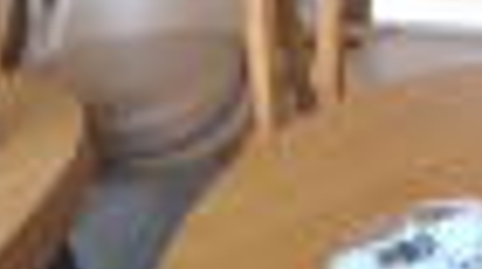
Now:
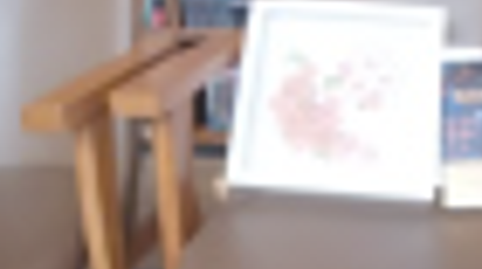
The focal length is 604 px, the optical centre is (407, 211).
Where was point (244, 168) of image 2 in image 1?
[386, 7]
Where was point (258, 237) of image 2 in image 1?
[408, 56]
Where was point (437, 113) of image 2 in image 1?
out of view
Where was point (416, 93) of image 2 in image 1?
out of view
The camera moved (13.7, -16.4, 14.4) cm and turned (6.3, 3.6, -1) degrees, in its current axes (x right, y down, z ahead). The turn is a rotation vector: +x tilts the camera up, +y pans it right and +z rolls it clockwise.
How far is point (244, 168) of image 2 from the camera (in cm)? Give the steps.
Same point in image 1: (386, 7)
Lens distortion: too large to triangulate
Estimated depth ≈ 82.9 cm
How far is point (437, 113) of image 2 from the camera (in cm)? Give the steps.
Same point in image 1: out of view, so can't triangulate
Estimated depth ≈ 85.2 cm
